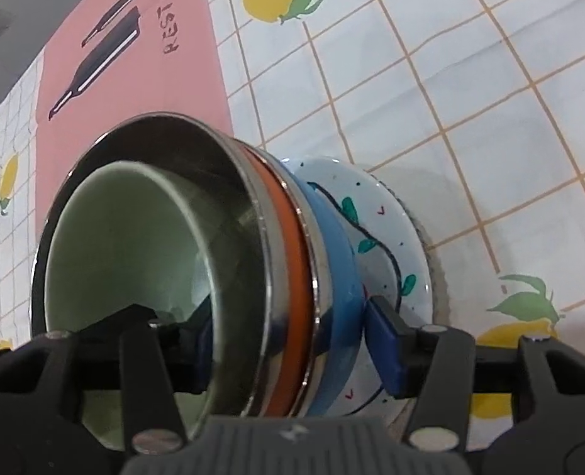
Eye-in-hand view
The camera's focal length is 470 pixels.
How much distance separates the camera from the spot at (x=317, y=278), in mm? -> 119
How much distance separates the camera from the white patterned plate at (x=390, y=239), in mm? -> 192
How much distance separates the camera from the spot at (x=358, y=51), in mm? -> 243
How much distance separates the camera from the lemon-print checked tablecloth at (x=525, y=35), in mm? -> 188
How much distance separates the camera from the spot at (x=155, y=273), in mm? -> 163
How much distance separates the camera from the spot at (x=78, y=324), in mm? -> 157
